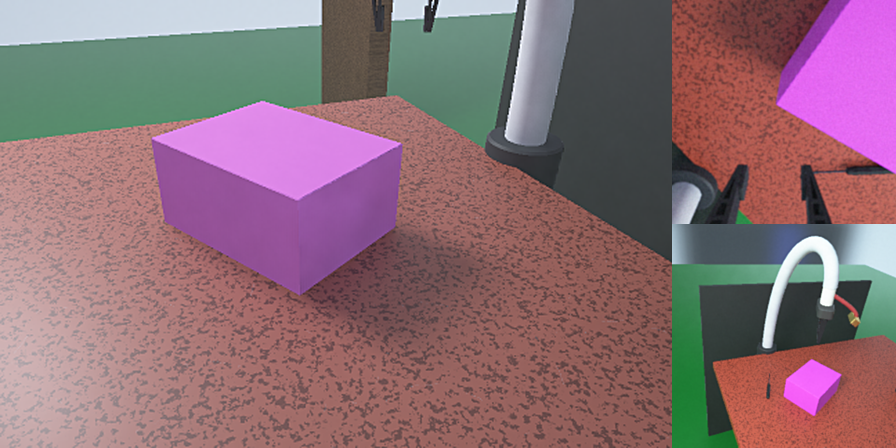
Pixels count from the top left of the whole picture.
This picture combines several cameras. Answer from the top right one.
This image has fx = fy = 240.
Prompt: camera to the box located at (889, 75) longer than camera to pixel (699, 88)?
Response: No

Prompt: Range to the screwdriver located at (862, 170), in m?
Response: 0.355m

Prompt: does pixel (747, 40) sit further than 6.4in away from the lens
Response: Yes

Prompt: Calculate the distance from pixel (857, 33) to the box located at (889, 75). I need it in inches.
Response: 1.8in

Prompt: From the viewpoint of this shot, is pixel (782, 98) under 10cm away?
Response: No

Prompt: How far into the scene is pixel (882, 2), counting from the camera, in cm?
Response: 17.6cm

